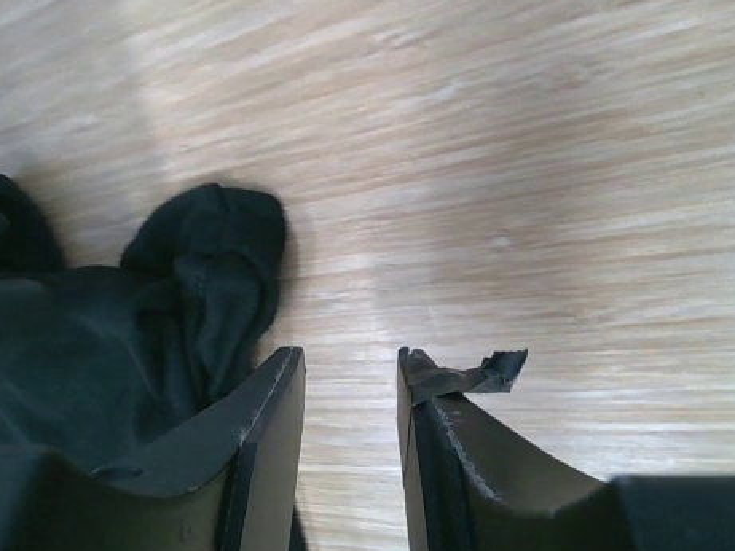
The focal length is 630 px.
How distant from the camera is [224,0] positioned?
7.28 inches

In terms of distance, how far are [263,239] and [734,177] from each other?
123 millimetres

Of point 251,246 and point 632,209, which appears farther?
point 251,246

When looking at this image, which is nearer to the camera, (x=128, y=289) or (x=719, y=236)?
(x=719, y=236)

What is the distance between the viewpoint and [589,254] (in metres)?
0.156

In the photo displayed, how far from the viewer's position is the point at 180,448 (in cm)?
8.5

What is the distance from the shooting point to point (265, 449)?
0.093 meters

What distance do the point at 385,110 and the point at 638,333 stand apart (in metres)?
0.088

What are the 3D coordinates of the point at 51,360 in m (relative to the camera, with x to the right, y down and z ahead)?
(-0.095, 0.026, 0.186)

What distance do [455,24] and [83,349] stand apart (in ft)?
0.474

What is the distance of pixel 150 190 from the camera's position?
0.216 metres

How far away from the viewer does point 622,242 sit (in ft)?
0.497

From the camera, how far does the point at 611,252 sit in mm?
153

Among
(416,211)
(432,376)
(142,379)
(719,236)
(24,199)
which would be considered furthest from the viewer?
(24,199)

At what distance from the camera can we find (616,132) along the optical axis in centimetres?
14.7

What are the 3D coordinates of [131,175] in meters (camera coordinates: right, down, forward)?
(-0.083, -0.035, 0.218)

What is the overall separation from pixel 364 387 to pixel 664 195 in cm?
10.1

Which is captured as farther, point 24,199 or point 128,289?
point 24,199

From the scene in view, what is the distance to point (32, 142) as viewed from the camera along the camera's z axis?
23.7 cm

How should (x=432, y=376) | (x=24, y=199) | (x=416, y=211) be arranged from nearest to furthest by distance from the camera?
(x=432, y=376) → (x=416, y=211) → (x=24, y=199)

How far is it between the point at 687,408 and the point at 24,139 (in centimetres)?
24.3

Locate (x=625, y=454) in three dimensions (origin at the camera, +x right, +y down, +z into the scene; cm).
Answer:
(6.8, 4.7, 16.3)

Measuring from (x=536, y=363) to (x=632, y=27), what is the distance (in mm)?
85
